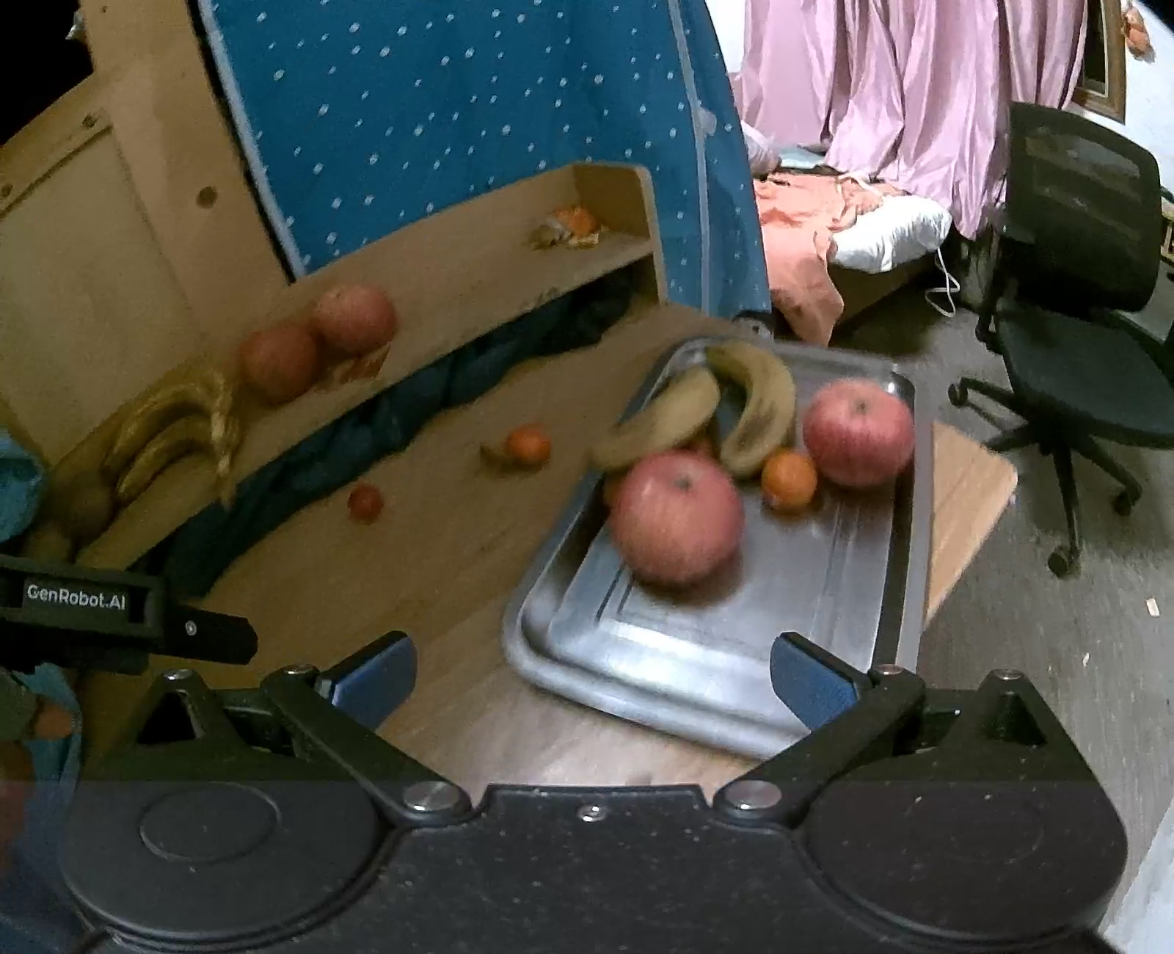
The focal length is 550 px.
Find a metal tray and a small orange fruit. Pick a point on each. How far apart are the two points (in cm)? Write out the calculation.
Metal tray: at (841, 574), depth ≈ 27.3 cm
Small orange fruit: at (789, 475), depth ≈ 29.6 cm
Difference in the image plane ≈ 5.9 cm
Depth difference = 29.6 - 27.3 = 2.3 cm
Total distance = √(difference in the image plane² + depth difference²) = √(5.9² + 2.3²) = 6.3 cm
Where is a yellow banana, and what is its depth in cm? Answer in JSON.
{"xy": [756, 369], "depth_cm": 35.4}
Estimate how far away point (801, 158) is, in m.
1.824
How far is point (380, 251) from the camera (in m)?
0.422
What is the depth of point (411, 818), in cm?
5.1
